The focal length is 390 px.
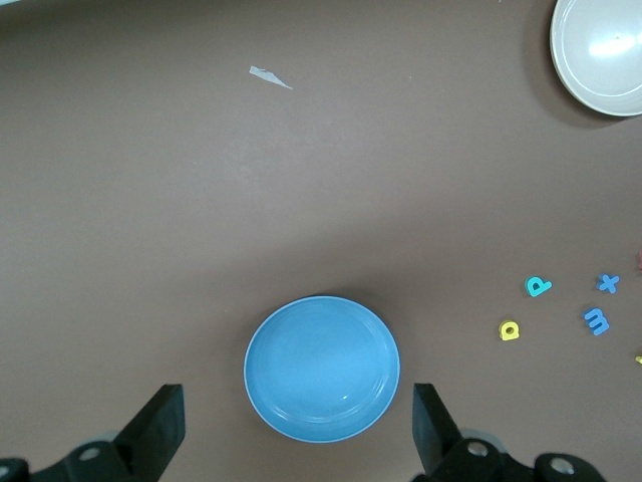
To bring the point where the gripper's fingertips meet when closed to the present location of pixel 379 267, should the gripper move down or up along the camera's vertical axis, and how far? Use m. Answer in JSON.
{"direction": "up", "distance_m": 0.034}

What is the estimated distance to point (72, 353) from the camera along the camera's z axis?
49.3 cm

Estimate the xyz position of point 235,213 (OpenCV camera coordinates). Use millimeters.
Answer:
(-110, -40, 483)

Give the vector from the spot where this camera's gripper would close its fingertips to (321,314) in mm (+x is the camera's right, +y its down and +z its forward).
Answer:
(7, 27, 336)

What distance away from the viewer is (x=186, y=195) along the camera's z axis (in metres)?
0.476

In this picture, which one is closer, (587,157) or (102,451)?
(102,451)

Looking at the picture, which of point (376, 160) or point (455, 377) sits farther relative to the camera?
point (455, 377)

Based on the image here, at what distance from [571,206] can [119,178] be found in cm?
57.6

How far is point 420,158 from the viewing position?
0.489 meters

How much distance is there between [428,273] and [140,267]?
367 millimetres

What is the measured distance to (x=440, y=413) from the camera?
0.125m

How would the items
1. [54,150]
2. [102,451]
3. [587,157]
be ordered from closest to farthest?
[102,451]
[54,150]
[587,157]

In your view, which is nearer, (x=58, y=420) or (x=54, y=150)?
(x=54, y=150)

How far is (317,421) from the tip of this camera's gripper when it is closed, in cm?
39.0

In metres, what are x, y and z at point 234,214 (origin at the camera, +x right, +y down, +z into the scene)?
(-0.112, -0.039, 0.483)

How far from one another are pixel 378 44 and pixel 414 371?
0.420m

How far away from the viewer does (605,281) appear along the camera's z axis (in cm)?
51.8

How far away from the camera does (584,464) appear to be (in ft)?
0.310

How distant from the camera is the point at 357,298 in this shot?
0.507 metres

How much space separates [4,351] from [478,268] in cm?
61.7

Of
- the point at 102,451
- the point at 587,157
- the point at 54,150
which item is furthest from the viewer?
the point at 587,157

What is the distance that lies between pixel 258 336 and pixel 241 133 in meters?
0.252

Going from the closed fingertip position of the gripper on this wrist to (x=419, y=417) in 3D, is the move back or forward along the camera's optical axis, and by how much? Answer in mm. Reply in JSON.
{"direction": "back", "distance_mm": 24}

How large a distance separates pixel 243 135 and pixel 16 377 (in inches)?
16.61

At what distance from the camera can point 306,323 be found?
1.644ft

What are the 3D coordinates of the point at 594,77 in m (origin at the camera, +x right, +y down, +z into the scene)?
(0.337, -0.209, 0.480)

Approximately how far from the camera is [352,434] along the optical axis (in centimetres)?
50.5
